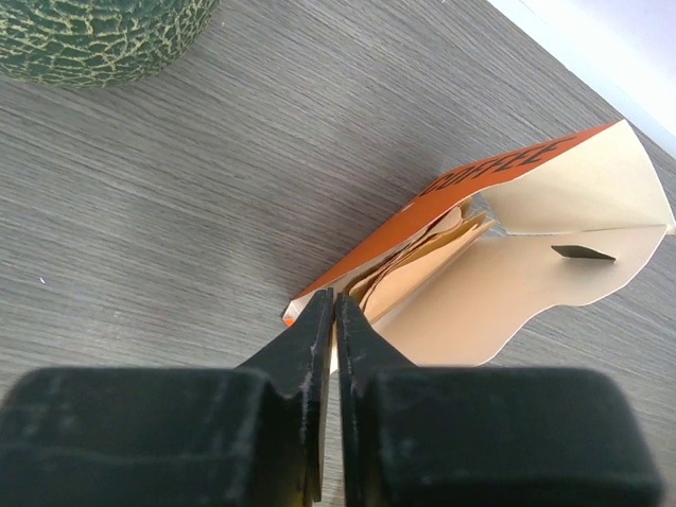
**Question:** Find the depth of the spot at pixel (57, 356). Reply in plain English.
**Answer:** The estimated depth of the spot at pixel (57, 356) from the camera is 19.5cm.

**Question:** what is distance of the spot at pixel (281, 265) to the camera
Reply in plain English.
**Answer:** The camera sees the spot at pixel (281, 265) at a depth of 23.5cm.

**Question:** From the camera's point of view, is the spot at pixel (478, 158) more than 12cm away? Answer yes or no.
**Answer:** yes

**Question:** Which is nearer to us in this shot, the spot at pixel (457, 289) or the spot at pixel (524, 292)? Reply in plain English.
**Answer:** Of the spot at pixel (524, 292) and the spot at pixel (457, 289), the one nearer the lens is the spot at pixel (524, 292).

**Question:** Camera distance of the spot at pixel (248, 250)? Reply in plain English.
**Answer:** Seen from the camera, the spot at pixel (248, 250) lies at a depth of 22.7cm.

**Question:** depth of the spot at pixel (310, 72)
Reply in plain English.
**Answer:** The camera's distance to the spot at pixel (310, 72) comes out to 23.5cm.

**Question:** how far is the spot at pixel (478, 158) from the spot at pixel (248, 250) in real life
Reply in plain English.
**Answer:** From the spot at pixel (248, 250) to the spot at pixel (478, 158) it is 16.9cm.

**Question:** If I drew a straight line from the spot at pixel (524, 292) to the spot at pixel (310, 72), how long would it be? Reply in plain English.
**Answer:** Between the spot at pixel (524, 292) and the spot at pixel (310, 72), the distance is 16.5cm.

